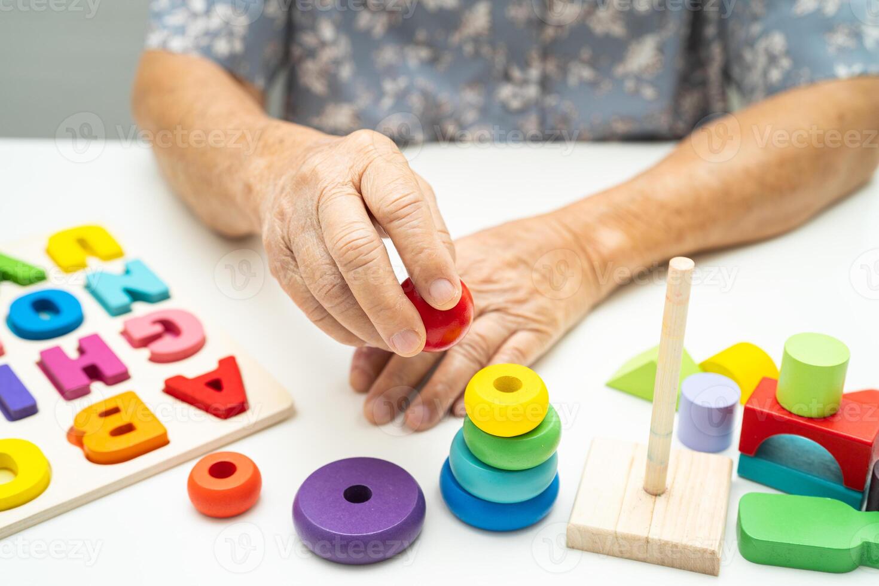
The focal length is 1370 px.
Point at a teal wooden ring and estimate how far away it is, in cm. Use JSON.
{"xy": [497, 477], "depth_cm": 70.7}
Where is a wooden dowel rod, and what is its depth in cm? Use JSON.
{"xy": [667, 372], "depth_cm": 69.1}
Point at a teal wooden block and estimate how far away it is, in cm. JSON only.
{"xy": [798, 469], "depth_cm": 74.2}
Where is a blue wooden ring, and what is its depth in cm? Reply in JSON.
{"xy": [494, 509], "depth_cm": 71.4}
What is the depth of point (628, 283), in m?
0.950
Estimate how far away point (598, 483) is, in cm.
73.8
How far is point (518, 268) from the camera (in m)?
0.897
